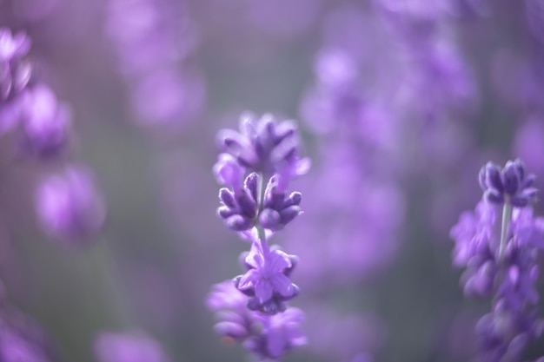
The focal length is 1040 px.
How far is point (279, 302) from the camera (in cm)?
19.4
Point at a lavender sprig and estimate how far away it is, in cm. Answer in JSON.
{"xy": [259, 225], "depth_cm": 19.6}
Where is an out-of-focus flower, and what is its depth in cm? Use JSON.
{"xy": [70, 206], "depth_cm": 27.6}
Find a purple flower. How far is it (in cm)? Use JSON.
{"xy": [264, 146], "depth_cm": 19.4}
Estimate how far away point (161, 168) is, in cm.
37.6
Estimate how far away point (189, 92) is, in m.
0.338
